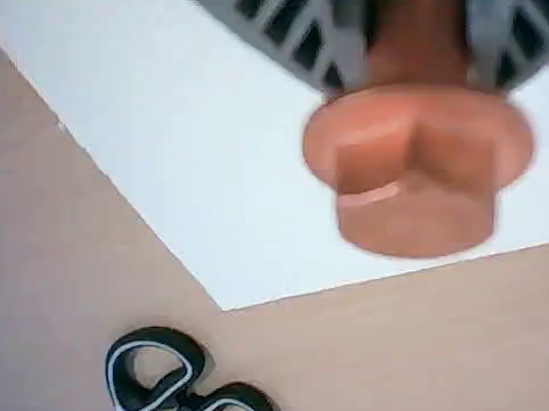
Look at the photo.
Guess how far the spot at (396,391) is from the lens.
Approximately 9.5 inches
From the camera, how far is the spot at (168,317)?
Approximately 10.0 inches
Give me the depth of the spot at (267,370).
Approximately 10.0 inches
Please determine how far apart the spot at (168,317) and the spot at (418,388) are.
Approximately 4.9 inches
